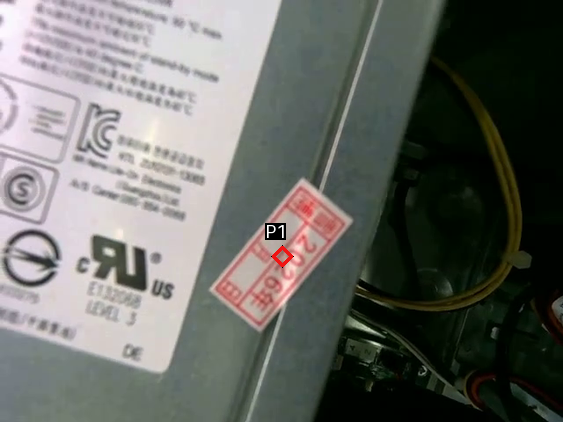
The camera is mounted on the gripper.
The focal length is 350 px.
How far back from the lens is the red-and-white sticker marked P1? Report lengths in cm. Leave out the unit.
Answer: 3.6
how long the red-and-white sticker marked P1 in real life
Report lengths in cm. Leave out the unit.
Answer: 1.5
